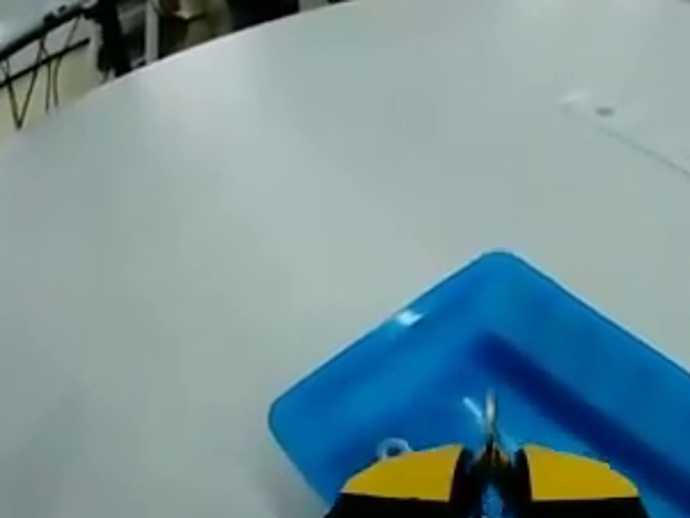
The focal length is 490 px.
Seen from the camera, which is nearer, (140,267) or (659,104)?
(140,267)

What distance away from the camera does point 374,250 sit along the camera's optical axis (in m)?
0.289

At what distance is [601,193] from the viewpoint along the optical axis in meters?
0.296

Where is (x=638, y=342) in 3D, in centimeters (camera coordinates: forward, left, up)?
(15.4, -10.6, -3.4)

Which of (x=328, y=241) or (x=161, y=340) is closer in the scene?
(x=161, y=340)

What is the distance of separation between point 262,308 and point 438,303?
0.116 metres

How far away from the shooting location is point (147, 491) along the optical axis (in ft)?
0.658

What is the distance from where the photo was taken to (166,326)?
0.270 m

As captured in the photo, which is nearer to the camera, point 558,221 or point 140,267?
point 558,221

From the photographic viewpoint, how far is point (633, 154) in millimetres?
321

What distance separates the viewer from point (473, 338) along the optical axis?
0.715ft

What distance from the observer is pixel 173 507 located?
19.4cm

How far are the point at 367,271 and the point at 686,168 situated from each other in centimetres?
25.9

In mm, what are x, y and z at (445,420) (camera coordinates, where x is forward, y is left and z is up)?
(203, -41, -72)

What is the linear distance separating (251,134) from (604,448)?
357 mm

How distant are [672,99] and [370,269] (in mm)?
356

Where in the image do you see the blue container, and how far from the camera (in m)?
[402,344], 0.189 m

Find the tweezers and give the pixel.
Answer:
(487, 420)

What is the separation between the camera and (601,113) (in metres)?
0.370
